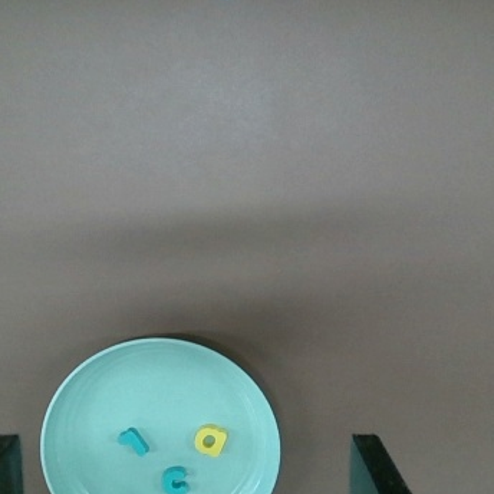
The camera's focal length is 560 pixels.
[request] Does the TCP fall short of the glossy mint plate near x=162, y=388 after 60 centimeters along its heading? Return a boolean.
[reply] false
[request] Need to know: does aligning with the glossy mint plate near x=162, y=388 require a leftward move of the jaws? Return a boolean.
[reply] true
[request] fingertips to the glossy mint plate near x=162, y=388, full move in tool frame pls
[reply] left by 4.1 centimeters; down by 9.4 centimeters; forward by 29.9 centimeters
